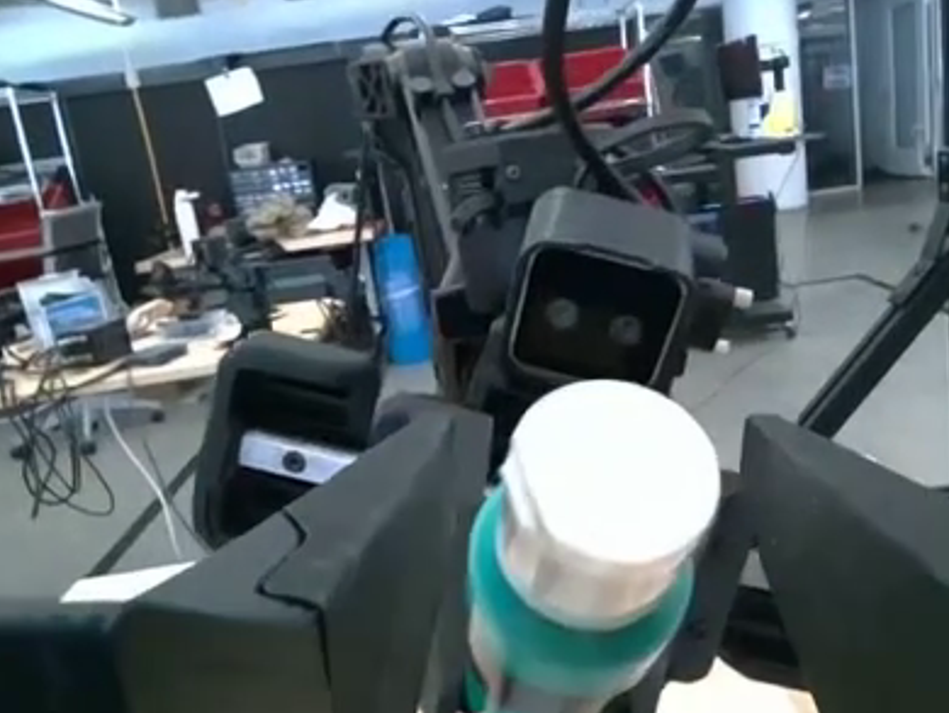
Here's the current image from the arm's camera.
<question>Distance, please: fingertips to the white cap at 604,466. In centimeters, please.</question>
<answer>0.9 cm</answer>
